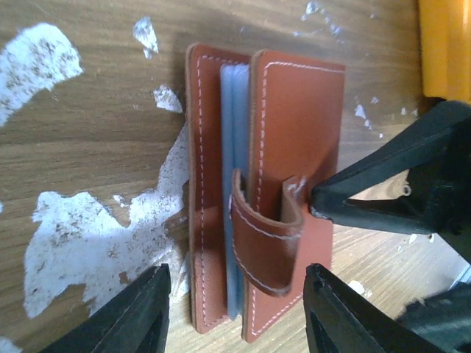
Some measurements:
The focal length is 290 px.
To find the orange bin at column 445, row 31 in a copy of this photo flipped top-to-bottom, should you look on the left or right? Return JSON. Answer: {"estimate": "right"}
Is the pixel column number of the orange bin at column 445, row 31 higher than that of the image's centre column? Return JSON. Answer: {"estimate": "yes"}
